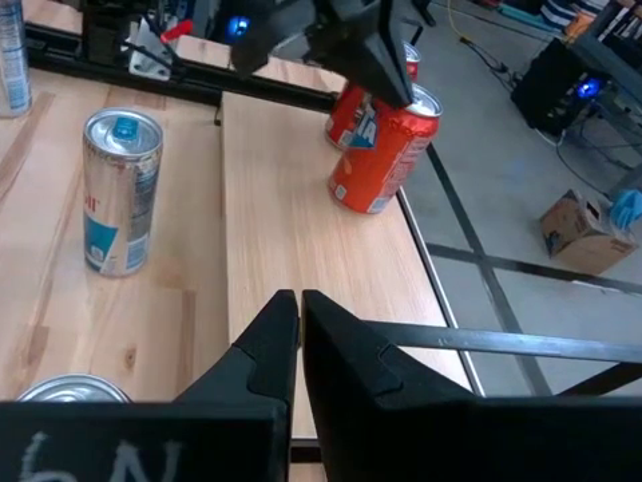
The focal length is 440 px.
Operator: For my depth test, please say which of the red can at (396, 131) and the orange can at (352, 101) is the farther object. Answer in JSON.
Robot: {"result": "orange can"}
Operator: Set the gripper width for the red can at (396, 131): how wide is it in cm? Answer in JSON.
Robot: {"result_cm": 6}
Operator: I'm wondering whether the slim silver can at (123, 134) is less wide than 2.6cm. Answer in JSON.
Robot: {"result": false}
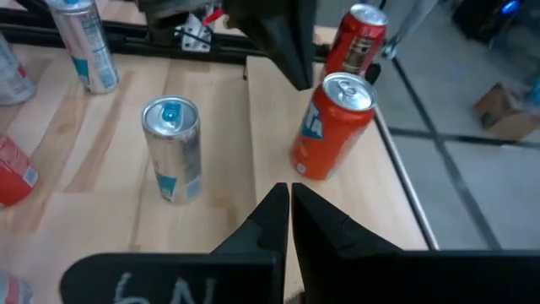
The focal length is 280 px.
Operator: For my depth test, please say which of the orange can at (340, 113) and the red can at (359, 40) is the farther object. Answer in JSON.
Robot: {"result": "red can"}
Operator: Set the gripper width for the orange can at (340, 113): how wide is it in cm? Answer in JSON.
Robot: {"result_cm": 6}
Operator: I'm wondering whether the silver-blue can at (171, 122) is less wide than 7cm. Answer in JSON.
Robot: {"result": true}
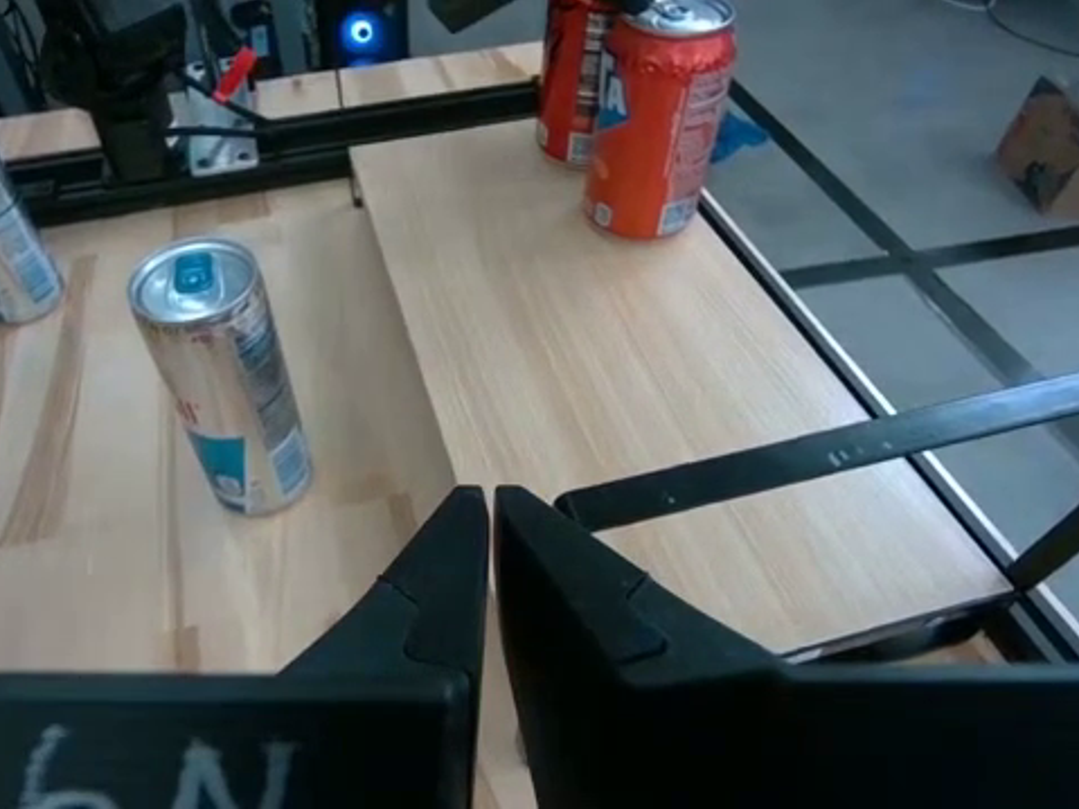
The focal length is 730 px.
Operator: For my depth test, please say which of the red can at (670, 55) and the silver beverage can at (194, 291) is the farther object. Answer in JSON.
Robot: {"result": "red can"}
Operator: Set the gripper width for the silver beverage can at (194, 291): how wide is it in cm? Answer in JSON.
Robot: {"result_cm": 5}
